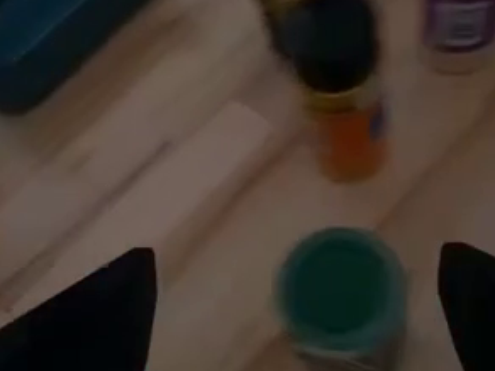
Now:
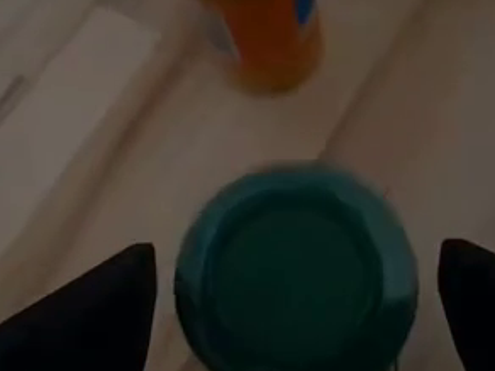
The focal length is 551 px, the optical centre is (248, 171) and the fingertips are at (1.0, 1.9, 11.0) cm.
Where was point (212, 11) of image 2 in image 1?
[314, 124]
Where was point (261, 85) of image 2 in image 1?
[340, 175]
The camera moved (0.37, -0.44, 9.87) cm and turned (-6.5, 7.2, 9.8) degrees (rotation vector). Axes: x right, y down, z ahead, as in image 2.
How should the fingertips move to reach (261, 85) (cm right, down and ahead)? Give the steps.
In image 1: (340, 175)
Lens distortion: small
Corrected for the turn = (340, 175) rotated by (6.5, -7.2, -9.8) degrees = (265, 103)
Parallax in y = 103 - 85 = 18 px
Pixels from centre = 103 - 171 = -68 px
Depth = (focal length * move down - pixels from centre * move ahead) / parallax = (551 * (-0.44) - (-68) * 9.87) / 18 = (-242.44 - (-671.16)) / 18 = 428.72 / 18 = 23.8 cm
Right of the camera = (x - centre x) * depth / focal length = (261 - 248) * 23.8 / 551 = 0.6 cm
Down from the camera = (y - centre y) * depth / focal length = (85 - 171) * 23.8 / 551 = -3.7 cm
Offset = (right, down, depth) - fingertips = (0.6, -3.7, 23.8) - (1.0, 1.9, 11.0) = (-0.4, -5.6, 12.8) cm
Would the fingertips close on that exact spot? no
